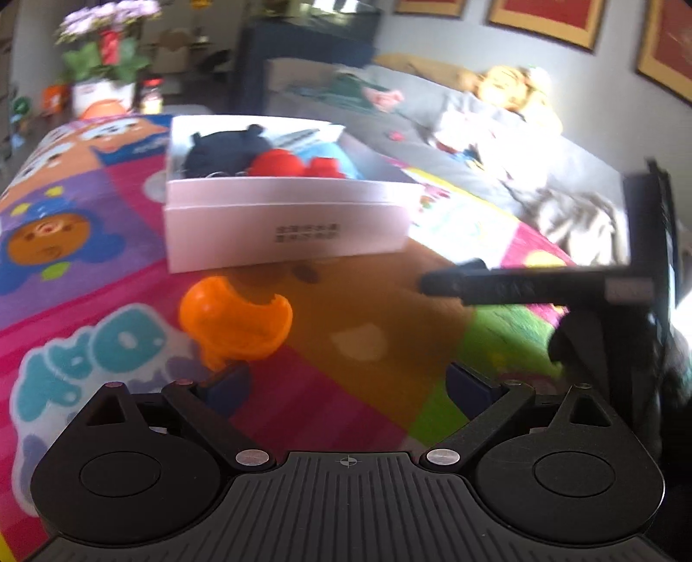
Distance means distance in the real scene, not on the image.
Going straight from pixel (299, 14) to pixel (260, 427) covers nine feet.
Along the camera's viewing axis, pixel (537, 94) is four feet out.
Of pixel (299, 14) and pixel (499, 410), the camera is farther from pixel (299, 14).
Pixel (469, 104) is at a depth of four feet.
